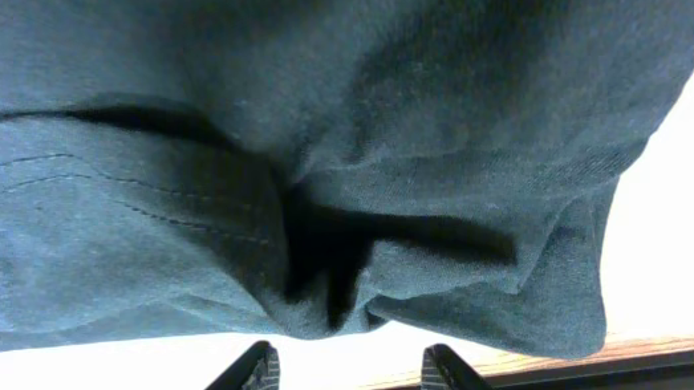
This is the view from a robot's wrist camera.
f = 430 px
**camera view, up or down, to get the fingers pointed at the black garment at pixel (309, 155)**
Up.

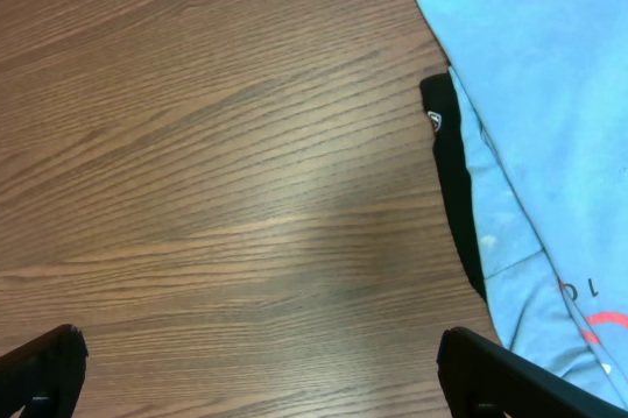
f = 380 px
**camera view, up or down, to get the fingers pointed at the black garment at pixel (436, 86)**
Up.

